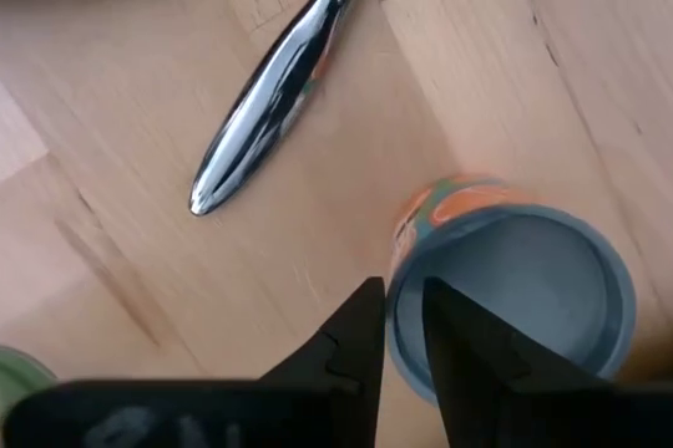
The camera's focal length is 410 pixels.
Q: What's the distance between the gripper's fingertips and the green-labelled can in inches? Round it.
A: 8
